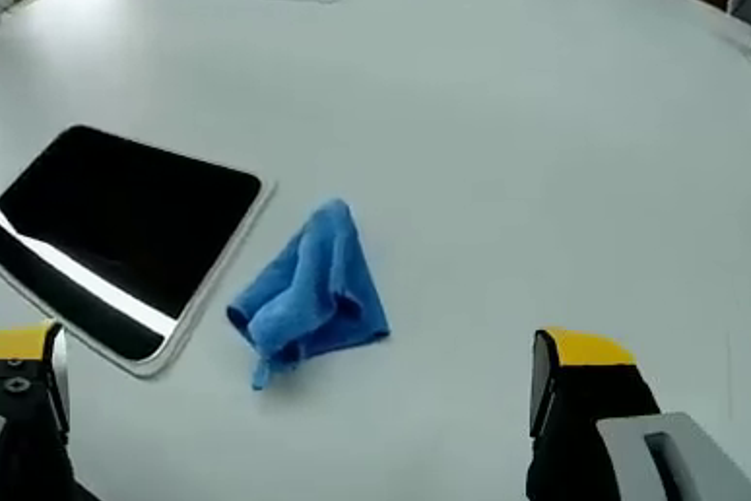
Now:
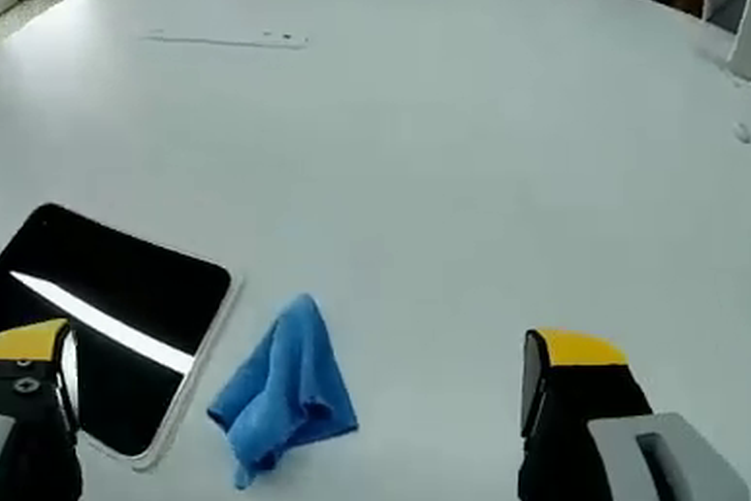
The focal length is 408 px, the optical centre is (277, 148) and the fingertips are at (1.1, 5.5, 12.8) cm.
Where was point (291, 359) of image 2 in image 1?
[321, 253]
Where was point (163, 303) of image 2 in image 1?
[188, 210]
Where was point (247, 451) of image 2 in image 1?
[269, 341]
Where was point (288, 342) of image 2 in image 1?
[319, 237]
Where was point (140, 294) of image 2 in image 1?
[165, 204]
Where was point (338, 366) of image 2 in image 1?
[369, 270]
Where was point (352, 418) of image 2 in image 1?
[382, 322]
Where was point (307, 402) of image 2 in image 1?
[337, 293]
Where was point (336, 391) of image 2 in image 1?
[366, 292]
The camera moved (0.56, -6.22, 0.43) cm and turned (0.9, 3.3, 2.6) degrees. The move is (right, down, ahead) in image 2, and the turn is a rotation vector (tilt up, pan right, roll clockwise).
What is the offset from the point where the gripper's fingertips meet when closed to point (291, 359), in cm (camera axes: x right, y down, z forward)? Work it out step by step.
Match in image 1: (321, 253)
Lens distortion: too large to triangulate
Depth by eye ≈ 21.6 cm
Right of the camera ≈ 0.8 cm
Down from the camera ≈ 12.3 cm
From the fingertips = (right, down, depth) - fingertips = (0.8, 12.3, 21.6) - (1.1, 5.5, 12.8) = (-0.3, 6.8, 8.8) cm
Between the fingers? no
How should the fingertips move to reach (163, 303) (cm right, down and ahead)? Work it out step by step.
Match in image 1: (188, 210)
Lens distortion: too large to triangulate
Depth by eye ≈ 27.1 cm
Right of the camera ≈ -8.2 cm
Down from the camera ≈ 11.2 cm
From the fingertips = (right, down, depth) - fingertips = (-8.2, 11.2, 27.1) - (1.1, 5.5, 12.8) = (-9.3, 5.7, 14.3) cm
Between the fingers? no
